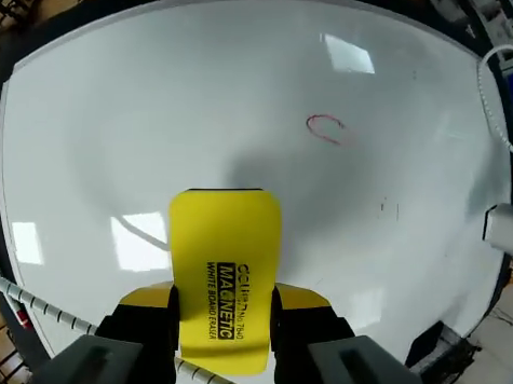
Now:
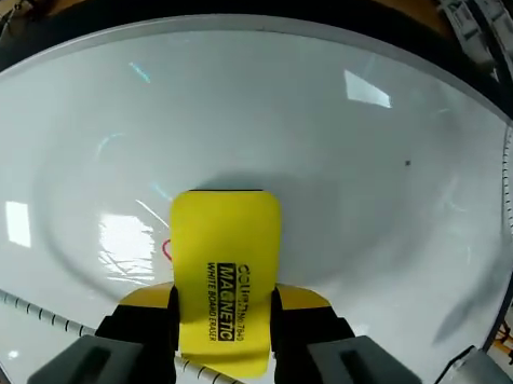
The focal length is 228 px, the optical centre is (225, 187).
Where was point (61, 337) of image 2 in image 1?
hidden
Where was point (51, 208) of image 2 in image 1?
[195, 115]
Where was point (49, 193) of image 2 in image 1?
[191, 103]
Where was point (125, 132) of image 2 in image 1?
[263, 54]
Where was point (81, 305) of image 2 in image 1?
hidden
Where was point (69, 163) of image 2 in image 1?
[214, 76]
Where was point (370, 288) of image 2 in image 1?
[419, 151]
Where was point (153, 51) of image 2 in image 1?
[264, 9]
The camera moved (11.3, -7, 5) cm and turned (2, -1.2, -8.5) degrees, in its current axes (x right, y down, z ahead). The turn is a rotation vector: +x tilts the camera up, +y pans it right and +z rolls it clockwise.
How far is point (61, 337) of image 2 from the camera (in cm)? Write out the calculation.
Same point in image 1: hidden, so can't triangulate
Depth by eye: about 13.0 cm
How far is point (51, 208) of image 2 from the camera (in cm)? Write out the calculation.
Same point in image 1: (195, 115)
Lens distortion: too large to triangulate
Depth by eye: about 12.9 cm
